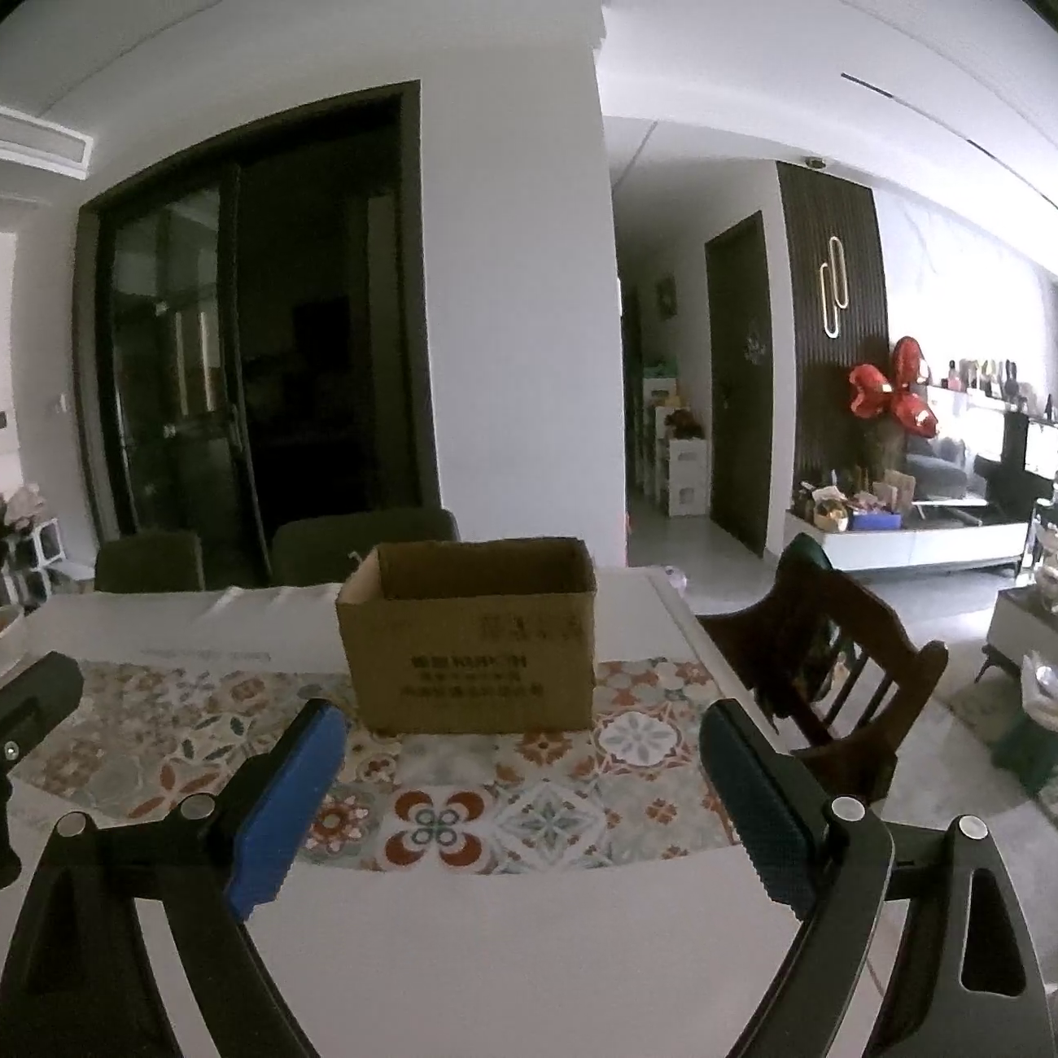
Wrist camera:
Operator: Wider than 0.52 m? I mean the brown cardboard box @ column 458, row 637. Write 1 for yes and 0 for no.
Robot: 0
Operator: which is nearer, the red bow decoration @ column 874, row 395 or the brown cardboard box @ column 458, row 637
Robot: The brown cardboard box
